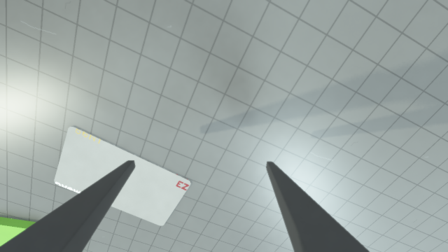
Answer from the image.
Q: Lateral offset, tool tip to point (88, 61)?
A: 6.1 cm left
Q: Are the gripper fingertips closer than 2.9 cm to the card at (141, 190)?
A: nope
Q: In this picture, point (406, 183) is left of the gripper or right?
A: right
